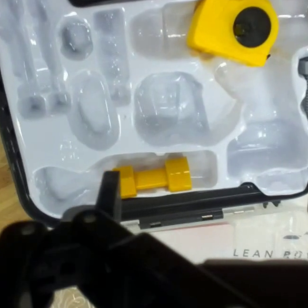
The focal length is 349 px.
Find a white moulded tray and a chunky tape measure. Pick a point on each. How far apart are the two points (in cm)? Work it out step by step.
White moulded tray: at (218, 106), depth ≈ 30.6 cm
Chunky tape measure: at (213, 29), depth ≈ 27.1 cm
Offset in the image plane ≈ 5.7 cm
Depth offset = 30.6 - 27.1 = 3.5 cm
Total distance = sqrt(offset in the image plane^2 + depth offset^2) = sqrt(5.7^2 + 3.5^2) = 6.7 cm
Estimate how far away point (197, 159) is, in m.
0.32
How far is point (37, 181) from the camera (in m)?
0.31
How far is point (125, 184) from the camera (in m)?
0.30
